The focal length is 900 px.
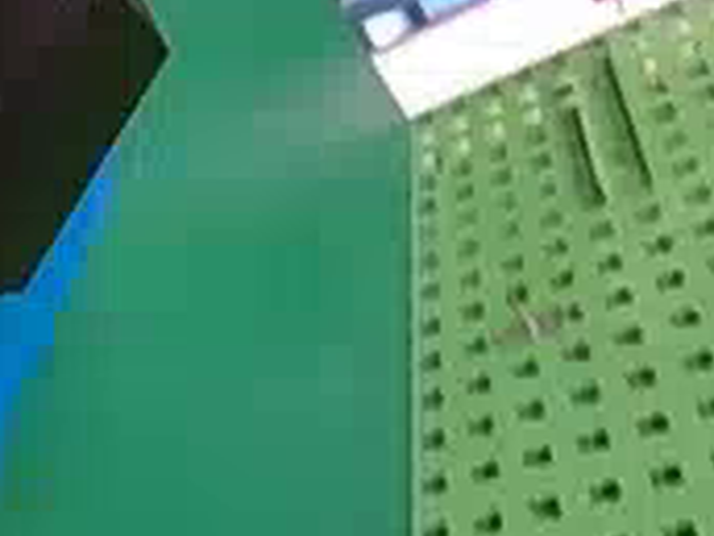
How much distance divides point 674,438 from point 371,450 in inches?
9.83

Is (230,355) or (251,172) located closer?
(230,355)

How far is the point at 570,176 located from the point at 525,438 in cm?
34.2

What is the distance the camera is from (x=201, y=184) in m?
0.68

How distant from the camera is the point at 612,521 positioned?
2.340 feet

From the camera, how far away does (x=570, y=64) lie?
1.17 m

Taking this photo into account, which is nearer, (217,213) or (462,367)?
(217,213)

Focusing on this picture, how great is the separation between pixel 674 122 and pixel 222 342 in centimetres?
61.0

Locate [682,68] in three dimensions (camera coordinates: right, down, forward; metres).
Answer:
(0.381, -0.235, 1.046)

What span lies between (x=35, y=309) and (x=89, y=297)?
174mm

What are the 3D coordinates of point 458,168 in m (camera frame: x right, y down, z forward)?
(0.129, -0.128, 1.145)

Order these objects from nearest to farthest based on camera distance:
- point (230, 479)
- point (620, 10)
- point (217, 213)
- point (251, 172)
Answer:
point (230, 479) → point (217, 213) → point (251, 172) → point (620, 10)

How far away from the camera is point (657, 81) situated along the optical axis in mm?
1054

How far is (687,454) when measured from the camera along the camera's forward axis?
71.8 cm

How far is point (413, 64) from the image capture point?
1.53 metres

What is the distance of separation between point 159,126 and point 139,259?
0.13m

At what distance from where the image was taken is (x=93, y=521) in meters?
0.46

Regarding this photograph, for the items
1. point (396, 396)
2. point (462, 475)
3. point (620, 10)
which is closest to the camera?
point (462, 475)

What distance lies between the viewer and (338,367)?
785 mm

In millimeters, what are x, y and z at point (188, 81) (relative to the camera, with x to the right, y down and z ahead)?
(-137, -152, 720)

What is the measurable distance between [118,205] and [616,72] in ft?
2.41

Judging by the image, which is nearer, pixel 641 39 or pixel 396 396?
pixel 396 396

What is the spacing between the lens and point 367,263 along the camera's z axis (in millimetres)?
934
